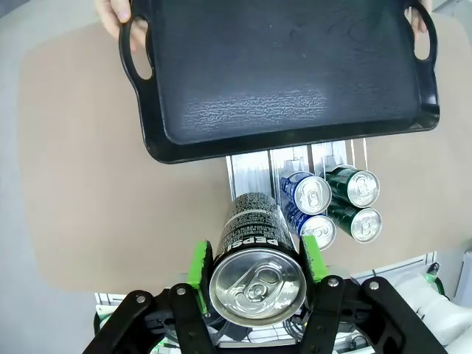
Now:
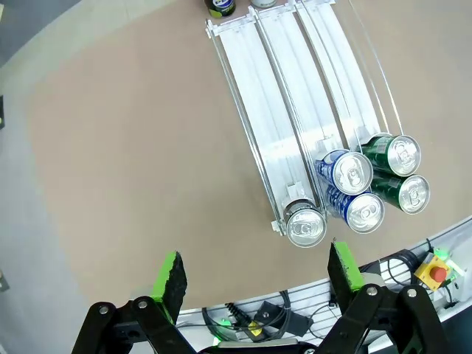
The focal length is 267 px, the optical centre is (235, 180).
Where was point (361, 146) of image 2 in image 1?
[325, 173]
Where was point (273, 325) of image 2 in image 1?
[213, 326]
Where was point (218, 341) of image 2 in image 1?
hidden
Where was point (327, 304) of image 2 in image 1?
hidden
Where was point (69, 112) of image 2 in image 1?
[61, 83]
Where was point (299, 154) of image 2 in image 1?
[267, 169]
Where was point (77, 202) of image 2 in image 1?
[50, 172]
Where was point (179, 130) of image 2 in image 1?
hidden
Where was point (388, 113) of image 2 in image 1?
[357, 148]
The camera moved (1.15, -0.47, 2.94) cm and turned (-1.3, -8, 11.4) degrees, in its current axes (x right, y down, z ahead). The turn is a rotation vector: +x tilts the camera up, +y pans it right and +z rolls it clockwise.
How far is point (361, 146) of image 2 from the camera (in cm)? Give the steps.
In image 1: (325, 173)
Lens distortion: too large to triangulate
Depth by eye ≈ 41.1 cm
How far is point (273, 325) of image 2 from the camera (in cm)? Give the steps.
In image 1: (213, 326)
Lens distortion: too large to triangulate
Depth by eye ≈ 62.5 cm
